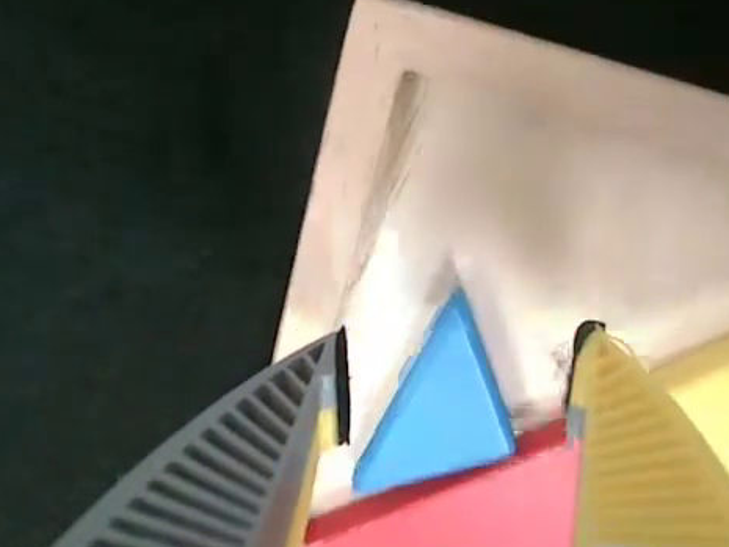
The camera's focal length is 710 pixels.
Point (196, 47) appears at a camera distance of 0.116 m.
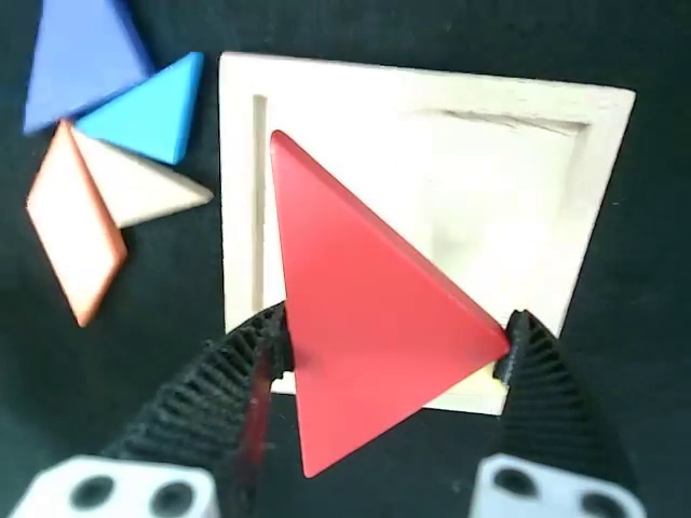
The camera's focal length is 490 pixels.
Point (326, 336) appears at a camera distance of 0.117 m.
